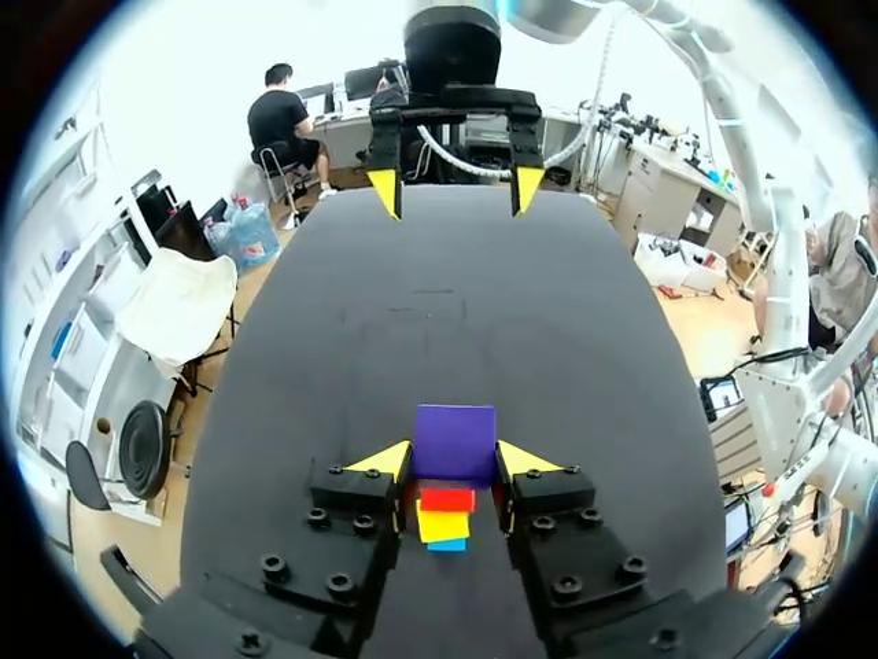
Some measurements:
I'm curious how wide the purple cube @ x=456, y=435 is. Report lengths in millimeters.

30 mm

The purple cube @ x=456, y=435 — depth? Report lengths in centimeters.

10.4 cm

